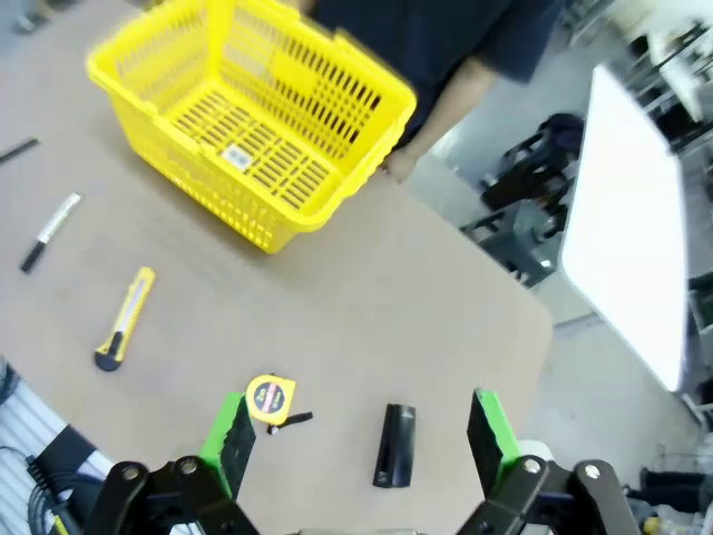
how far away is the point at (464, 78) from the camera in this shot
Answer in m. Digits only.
0.671
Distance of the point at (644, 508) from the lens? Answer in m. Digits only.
1.336
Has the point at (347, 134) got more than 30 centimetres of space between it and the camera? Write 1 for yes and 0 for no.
1
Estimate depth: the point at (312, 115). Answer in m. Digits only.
0.574
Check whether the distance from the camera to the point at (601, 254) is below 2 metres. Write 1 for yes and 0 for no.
1
